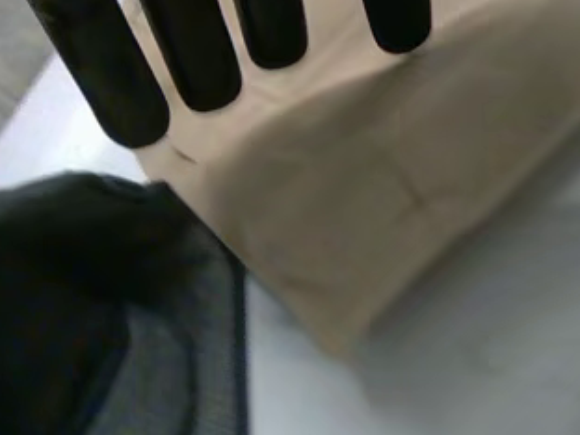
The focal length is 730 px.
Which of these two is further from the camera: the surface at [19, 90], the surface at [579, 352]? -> I'd go with the surface at [19, 90].
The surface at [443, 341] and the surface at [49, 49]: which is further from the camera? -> That's the surface at [49, 49].
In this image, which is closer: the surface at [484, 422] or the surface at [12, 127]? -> The surface at [484, 422], I think.
